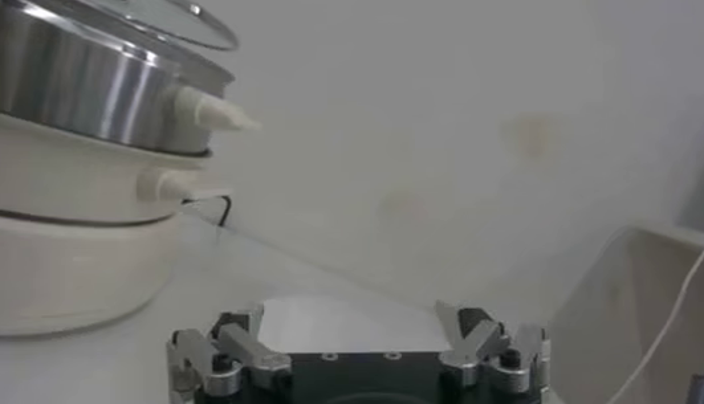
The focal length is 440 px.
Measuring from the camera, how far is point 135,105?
0.272m

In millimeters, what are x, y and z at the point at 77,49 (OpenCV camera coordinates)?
(-155, -86, 238)

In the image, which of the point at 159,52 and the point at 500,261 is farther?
the point at 500,261

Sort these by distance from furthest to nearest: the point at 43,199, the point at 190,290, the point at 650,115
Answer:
the point at 650,115 → the point at 190,290 → the point at 43,199

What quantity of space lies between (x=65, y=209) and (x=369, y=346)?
12.88 inches

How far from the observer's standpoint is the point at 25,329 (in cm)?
26.9

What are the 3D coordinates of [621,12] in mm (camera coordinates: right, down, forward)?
(407, -287, 683)

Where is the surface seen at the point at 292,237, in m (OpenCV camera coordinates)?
(-0.100, 0.060, 0.724)

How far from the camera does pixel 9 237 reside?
24.3 centimetres

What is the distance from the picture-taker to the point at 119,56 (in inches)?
10.07

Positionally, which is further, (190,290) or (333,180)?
(333,180)

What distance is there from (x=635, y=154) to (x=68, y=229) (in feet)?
2.518

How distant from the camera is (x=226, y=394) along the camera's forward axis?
141 mm

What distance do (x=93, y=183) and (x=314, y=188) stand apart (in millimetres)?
464

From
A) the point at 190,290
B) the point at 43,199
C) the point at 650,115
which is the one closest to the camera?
the point at 43,199

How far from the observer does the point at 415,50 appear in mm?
701

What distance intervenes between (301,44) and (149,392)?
0.572m

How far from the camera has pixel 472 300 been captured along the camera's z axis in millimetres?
735

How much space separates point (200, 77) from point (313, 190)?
407 mm

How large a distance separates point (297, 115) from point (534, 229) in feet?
1.404

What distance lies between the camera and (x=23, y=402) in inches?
9.45

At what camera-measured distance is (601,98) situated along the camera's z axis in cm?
69.6
